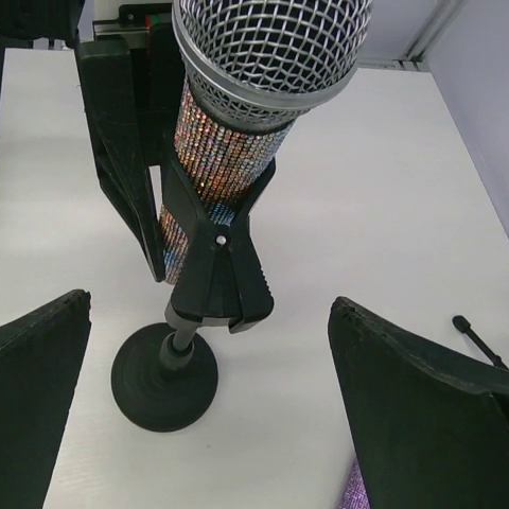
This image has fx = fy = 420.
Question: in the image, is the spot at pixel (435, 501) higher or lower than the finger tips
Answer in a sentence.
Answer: In the image, the spot at pixel (435, 501) appears lower than the finger tips.

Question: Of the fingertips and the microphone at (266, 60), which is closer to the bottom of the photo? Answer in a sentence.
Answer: The fingertips are nearer the bottom of the photo than the microphone at (266, 60).

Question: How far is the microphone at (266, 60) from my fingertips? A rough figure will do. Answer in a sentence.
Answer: The separation between the fingertips and the microphone at (266, 60) measures 3 inches.

